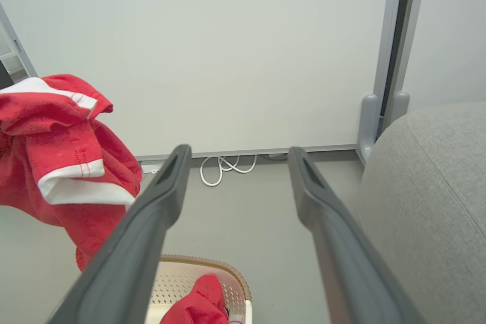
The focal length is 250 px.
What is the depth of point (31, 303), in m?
0.560
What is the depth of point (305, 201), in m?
0.082
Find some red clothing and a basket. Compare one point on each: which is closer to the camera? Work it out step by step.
Red clothing: at (54, 168), depth ≈ 16.9 cm
Basket: at (181, 269), depth ≈ 43.9 cm
Comparison: 16.9 < 43.9
Answer: red clothing
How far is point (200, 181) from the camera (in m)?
0.835
